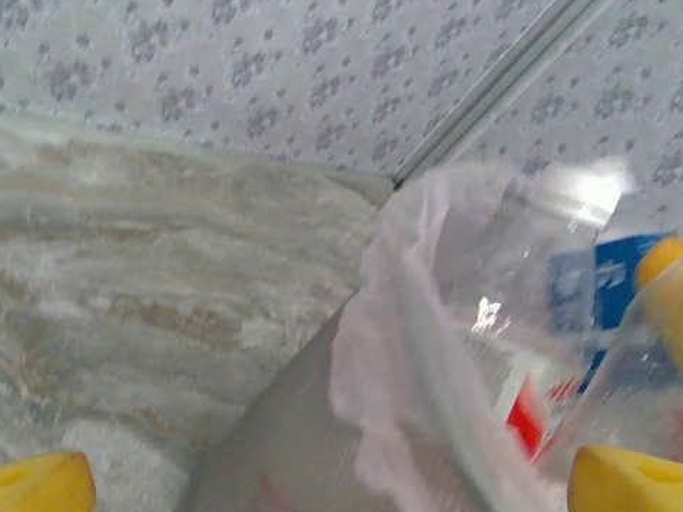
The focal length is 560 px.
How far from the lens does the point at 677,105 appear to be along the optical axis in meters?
0.674

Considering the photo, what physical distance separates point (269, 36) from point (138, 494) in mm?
460

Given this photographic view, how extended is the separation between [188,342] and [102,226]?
0.131m

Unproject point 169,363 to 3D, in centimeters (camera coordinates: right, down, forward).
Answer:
(-13.9, 8.8, 44.8)

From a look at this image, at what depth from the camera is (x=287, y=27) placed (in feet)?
1.966

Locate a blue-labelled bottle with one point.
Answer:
[587, 283]

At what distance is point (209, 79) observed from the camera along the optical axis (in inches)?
23.99

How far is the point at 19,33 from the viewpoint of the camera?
1.568ft

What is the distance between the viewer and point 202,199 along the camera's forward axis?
0.595 metres

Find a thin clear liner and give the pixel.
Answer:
(383,341)

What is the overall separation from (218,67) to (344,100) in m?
0.189

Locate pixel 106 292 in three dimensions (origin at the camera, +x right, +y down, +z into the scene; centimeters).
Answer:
(-19.3, 3.0, 45.4)

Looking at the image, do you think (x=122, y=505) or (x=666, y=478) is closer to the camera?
(x=666, y=478)

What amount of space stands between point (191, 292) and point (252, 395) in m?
0.110

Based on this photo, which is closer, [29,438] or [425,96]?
[29,438]

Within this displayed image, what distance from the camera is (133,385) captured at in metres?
0.418

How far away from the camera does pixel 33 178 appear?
48.2 centimetres

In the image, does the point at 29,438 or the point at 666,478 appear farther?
the point at 29,438

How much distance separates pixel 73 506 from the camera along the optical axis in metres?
0.085
